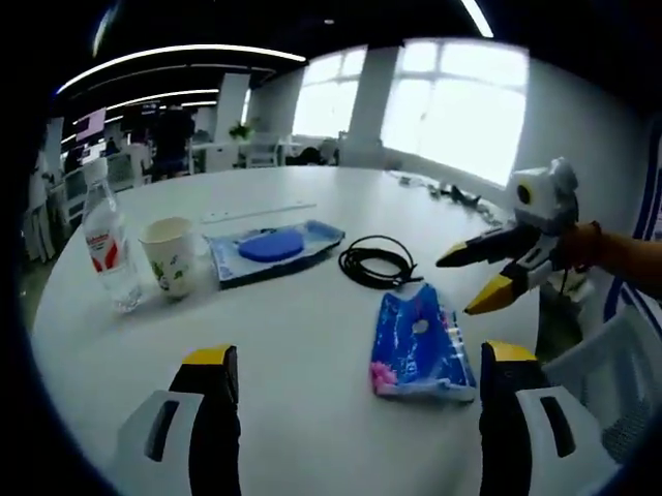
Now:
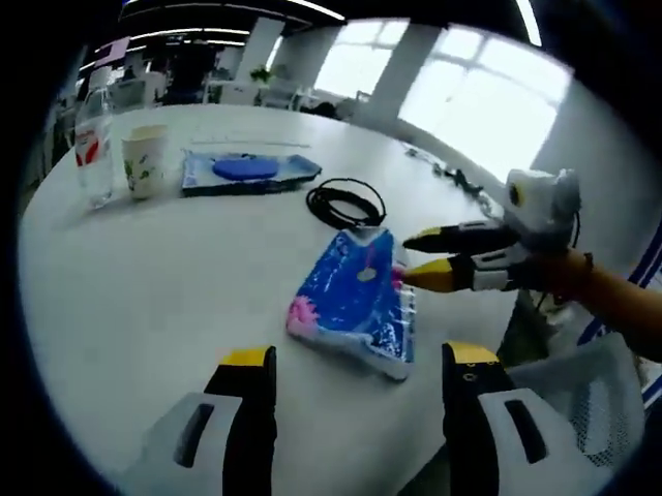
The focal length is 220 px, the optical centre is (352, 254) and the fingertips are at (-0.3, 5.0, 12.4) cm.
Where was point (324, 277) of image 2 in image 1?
[388, 339]
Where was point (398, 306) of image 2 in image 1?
[451, 343]
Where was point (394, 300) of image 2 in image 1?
[447, 339]
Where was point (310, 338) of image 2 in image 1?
[396, 394]
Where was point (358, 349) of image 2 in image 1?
[437, 391]
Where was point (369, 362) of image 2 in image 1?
[445, 397]
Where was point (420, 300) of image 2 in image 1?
[465, 328]
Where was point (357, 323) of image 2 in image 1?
[429, 370]
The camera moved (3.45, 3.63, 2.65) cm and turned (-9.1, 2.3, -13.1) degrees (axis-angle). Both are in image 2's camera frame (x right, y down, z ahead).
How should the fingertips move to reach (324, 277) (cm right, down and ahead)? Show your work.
Match in image 1: (388, 339)
Lens distortion: small
With the camera's turn undone = (388, 339) rotated by (9.1, -2.3, 13.1) degrees = (362, 305)
Disparity in x = 362 - 324 = 38 px
Pixels from centre = 362 - 352 = 10 px
Depth = (focal length * move right - pixels from centre * move ahead) / disparity = (220 * 3.45 - 10 * 2.65) / 38 = (759 - 26.5) / 38 = 732.5 / 38 = 19.3 cm
Right of the camera = (x - centre x) * depth / focal length = (324 - 352) * 19.3 / 220 = -2.5 cm
Down from the camera = (y - centre y) * depth / focal length = (277 - 254) * 19.3 / 220 = 2.0 cm
Offset = (right, down, depth) - fingertips = (-2.5, 2.0, 19.3) - (-0.3, 5.0, 12.4) = (-2.2, -3.0, 6.9) cm
Would closing now pinch that exact spot? no
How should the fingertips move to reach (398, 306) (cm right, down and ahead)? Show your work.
Match in image 1: (451, 343)
Lens distortion: too large to triangulate
Depth ≈ 20.1 cm
Right of the camera ≈ 4.3 cm
Down from the camera ≈ 4.9 cm
Offset = (right, down, depth) - fingertips = (4.3, 4.9, 20.1) - (-0.3, 5.0, 12.4) = (4.6, -0.1, 7.7) cm
Would closing now pinch that exact spot? no
